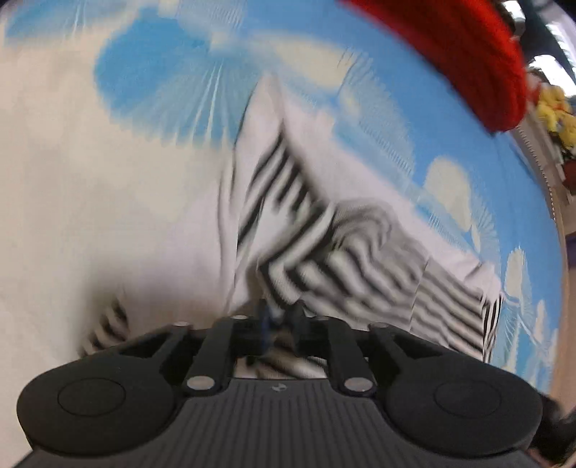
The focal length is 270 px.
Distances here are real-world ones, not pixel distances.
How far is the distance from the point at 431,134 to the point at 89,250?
1.547 ft

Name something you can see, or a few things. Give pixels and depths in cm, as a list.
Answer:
- red knitted garment (468, 47): 37.3 cm
- blue-and-cream patterned cloth (155, 90): 20.0 cm
- small black-and-white striped garment (324, 245): 22.8 cm

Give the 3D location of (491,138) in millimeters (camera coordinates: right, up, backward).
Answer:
(575, 283, -526)

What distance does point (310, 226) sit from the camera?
22.8cm

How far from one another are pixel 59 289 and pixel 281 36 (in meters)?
0.37

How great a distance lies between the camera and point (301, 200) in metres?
0.23

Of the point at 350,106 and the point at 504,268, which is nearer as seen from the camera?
the point at 350,106

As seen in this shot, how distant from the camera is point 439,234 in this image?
1.005 ft

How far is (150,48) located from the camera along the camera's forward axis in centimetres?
20.5

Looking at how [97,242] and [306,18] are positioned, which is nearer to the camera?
[97,242]

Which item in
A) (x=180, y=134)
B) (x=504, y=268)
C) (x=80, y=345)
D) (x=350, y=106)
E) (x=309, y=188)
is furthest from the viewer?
(x=504, y=268)

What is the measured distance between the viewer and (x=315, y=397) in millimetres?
55

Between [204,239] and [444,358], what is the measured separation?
171 millimetres

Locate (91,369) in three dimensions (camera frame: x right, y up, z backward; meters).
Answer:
(-0.053, -0.036, -0.054)

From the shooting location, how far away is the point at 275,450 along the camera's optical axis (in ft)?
0.13

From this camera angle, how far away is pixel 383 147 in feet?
0.99

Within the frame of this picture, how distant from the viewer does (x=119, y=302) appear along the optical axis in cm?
15.9

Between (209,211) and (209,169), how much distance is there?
3.6 cm
